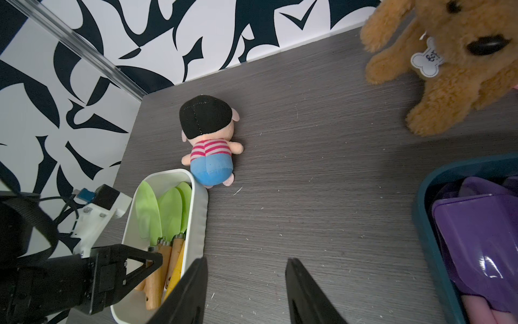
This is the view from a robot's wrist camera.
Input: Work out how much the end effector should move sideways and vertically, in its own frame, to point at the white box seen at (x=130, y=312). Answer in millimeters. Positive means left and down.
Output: 206, 264
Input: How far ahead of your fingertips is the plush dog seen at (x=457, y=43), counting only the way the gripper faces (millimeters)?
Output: 146
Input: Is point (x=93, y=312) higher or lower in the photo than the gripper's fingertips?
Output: lower
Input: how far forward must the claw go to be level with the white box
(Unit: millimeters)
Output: 107
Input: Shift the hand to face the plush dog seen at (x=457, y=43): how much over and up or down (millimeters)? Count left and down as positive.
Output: -201, -106
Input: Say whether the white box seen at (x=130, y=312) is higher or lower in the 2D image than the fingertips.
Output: lower
